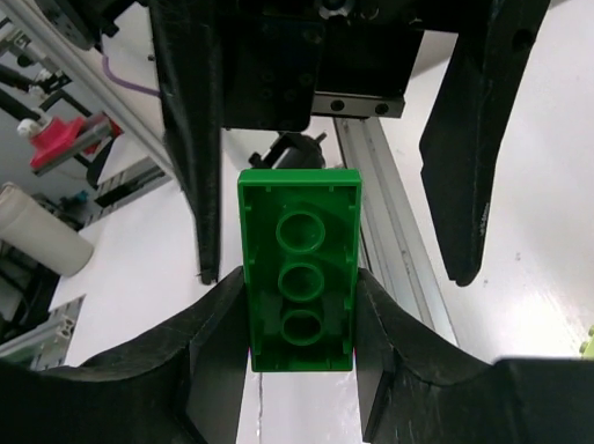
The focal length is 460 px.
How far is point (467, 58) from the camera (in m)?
0.151
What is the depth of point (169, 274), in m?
0.706
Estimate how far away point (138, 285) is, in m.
0.730
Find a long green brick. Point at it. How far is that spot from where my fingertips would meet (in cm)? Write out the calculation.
Where the fingertips would meet: pixel (302, 278), depth ~ 14.9 cm
Long green brick: pixel (299, 212), depth ~ 11.6 cm
Forward = object depth - fingertip depth = 11.6 - 14.9 = -3.3 cm
Right of the fingertips ~ 0.0 cm
Down from the fingertips ~ -2.1 cm
Distance = sqrt(forward**2 + right**2 + down**2) = sqrt((-3.3)**2 + 0.0**2 + (-2.1)**2) = 3.9 cm
